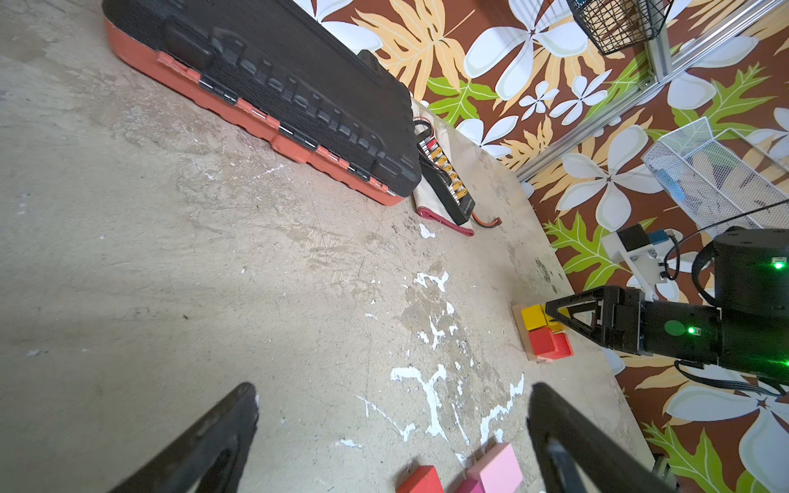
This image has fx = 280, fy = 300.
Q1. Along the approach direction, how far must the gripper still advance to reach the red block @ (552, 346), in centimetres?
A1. 20.9 cm

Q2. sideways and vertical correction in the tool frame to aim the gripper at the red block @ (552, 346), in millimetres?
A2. right: 216 mm, down: 193 mm

